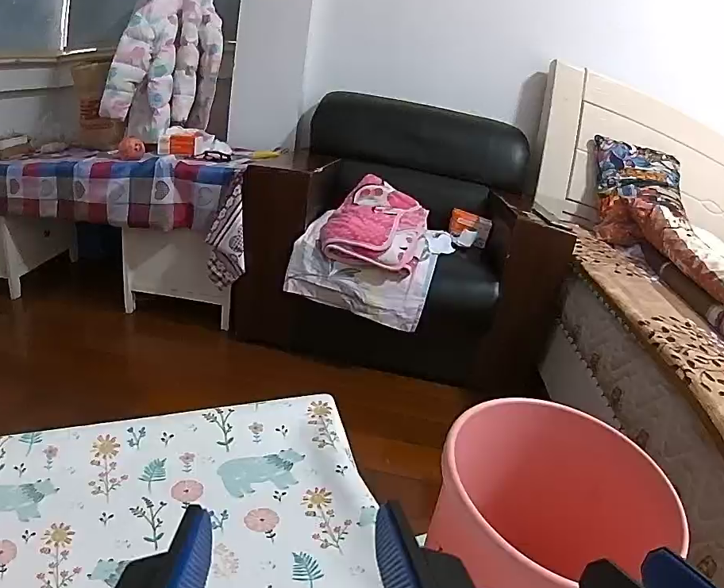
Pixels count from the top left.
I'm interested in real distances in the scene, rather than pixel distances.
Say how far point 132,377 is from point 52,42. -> approx. 1.86m
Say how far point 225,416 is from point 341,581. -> approx. 0.17m
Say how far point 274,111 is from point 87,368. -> approx. 1.20m
